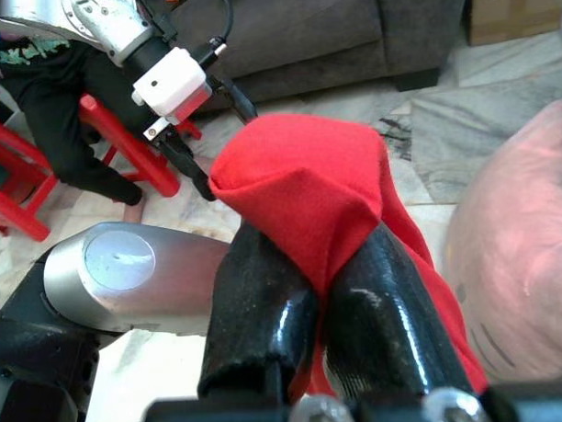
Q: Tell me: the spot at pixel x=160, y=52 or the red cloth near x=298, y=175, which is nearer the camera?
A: the red cloth near x=298, y=175
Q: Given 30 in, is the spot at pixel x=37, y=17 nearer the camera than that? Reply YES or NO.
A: YES
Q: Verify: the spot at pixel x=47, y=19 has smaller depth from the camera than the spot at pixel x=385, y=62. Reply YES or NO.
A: YES
